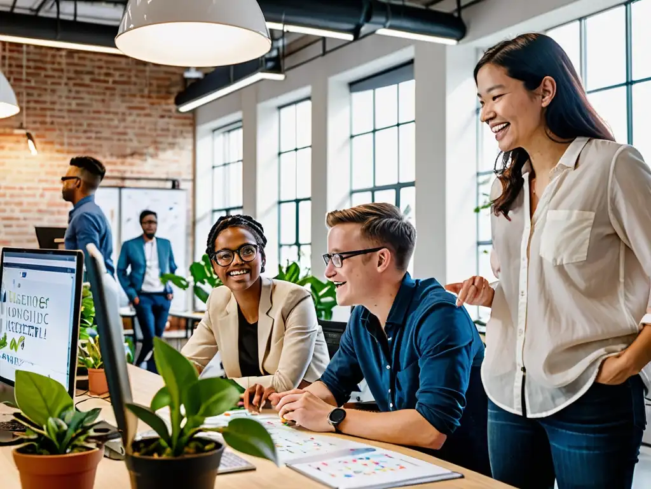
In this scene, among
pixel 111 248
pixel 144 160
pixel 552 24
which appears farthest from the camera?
pixel 144 160

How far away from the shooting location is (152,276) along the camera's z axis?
8.95 meters

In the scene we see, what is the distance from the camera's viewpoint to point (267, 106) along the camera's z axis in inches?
368

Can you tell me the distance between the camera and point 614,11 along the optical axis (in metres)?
5.28

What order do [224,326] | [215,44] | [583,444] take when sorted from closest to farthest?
[583,444], [215,44], [224,326]

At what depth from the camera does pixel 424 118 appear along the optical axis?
21.3 ft

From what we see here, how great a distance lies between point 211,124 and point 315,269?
3601 millimetres

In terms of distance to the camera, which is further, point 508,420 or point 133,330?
point 133,330

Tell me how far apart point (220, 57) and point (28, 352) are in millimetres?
1117

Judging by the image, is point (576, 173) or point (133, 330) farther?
point (133, 330)

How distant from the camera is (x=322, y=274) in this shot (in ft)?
25.8

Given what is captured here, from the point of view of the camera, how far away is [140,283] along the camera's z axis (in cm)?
883

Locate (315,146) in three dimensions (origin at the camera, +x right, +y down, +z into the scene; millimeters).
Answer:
(-107, -1057, 8133)

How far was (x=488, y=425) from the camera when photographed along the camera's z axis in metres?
1.76

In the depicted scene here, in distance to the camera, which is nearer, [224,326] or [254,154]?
[224,326]

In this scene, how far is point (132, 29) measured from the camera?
2.04m

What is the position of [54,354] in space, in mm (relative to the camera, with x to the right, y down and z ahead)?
(-599, 244, 1662)

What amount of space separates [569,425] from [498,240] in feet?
1.50

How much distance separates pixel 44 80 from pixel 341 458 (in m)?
9.31

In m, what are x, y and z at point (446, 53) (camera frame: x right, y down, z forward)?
(1.01, -1.59, 6.25)

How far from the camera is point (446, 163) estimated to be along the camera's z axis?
20.4ft

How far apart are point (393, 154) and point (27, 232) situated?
16.5 feet

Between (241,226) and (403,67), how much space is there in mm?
4771
